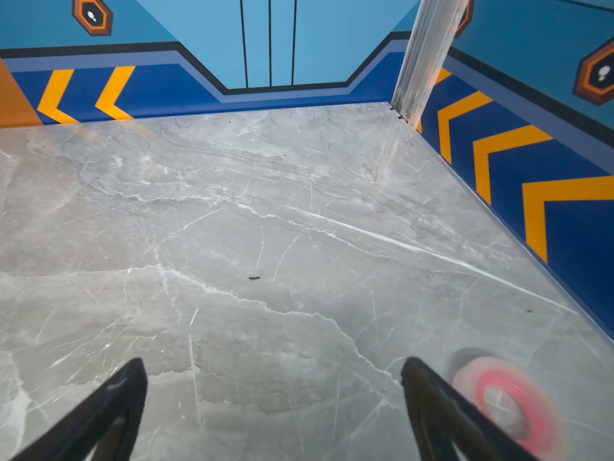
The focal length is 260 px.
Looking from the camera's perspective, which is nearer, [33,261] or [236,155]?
[33,261]

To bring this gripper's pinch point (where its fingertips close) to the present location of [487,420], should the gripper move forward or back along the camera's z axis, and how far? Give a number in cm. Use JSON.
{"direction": "back", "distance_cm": 2.3}

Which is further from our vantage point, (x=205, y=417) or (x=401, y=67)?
(x=401, y=67)

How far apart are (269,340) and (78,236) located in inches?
7.82

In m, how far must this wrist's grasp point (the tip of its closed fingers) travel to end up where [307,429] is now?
0.07

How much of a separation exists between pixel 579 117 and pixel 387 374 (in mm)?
277

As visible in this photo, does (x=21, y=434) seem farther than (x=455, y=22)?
No

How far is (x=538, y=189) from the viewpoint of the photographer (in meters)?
0.30

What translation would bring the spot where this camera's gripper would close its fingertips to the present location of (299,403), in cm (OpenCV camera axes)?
(0.5, 4.5, 5.9)

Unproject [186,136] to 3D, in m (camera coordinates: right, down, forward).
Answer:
(-0.165, -0.118, 0.331)

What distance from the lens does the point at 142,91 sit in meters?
0.37

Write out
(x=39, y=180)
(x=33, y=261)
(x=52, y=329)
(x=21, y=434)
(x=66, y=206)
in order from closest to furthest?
1. (x=21, y=434)
2. (x=52, y=329)
3. (x=33, y=261)
4. (x=66, y=206)
5. (x=39, y=180)

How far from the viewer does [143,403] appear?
89 millimetres

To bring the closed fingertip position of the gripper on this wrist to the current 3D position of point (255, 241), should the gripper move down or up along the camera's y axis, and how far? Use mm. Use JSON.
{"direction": "up", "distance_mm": 40}

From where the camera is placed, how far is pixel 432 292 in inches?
8.26

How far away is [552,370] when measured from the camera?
18.1 centimetres

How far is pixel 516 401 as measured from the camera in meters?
0.17

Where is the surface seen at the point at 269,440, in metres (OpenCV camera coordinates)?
(-0.021, 0.107, 0.141)

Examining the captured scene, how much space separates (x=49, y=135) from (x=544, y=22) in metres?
0.58

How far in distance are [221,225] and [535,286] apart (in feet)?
0.85

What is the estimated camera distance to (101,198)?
246mm

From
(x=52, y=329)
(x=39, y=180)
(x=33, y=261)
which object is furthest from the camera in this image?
(x=39, y=180)

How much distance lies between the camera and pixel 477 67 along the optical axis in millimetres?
349

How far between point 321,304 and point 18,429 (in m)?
0.19

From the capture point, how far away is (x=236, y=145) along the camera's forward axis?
32.6 cm

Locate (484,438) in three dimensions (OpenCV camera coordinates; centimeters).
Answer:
(4.1, 4.6, 6.7)

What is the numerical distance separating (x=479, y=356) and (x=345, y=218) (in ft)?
0.45
